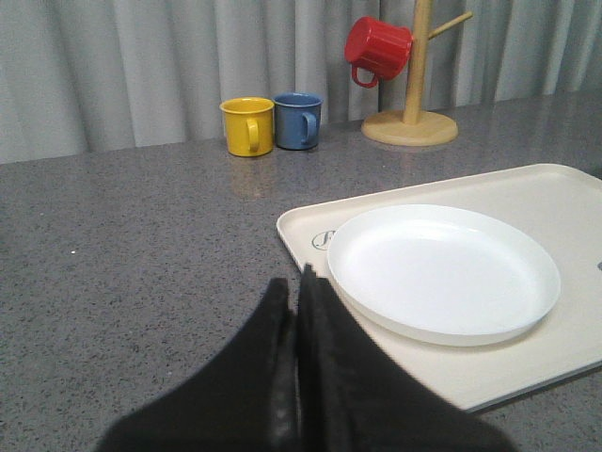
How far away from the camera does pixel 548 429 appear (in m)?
0.266

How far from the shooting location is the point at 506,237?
0.421 meters

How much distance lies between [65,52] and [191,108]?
183mm

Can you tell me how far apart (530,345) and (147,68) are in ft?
1.921

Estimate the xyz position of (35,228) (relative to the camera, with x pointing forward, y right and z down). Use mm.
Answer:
(489, -280, 24)

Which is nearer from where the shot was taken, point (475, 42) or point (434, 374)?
point (434, 374)

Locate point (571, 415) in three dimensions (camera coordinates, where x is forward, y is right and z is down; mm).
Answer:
(274, 159, 124)

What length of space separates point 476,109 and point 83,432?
0.793 metres

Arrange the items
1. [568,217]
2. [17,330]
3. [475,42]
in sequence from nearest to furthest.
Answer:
[17,330] < [568,217] < [475,42]

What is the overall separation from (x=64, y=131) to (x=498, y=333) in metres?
0.613

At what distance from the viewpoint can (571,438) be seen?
26.1cm

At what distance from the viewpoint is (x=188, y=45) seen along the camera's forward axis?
0.680 m

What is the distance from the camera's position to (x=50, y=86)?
0.628m

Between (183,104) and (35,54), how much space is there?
0.656 ft

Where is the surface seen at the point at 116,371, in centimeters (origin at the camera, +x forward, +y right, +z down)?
(31.2, -12.5, 11.1)

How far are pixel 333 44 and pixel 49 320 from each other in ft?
1.903

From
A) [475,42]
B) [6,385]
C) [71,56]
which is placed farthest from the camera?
[475,42]

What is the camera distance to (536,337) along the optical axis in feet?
1.085

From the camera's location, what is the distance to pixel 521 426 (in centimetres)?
26.9

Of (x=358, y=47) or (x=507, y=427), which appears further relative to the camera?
(x=358, y=47)

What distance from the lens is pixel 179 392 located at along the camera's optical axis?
68 millimetres

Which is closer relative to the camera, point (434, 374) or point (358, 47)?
point (434, 374)

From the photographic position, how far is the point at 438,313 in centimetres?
35.2
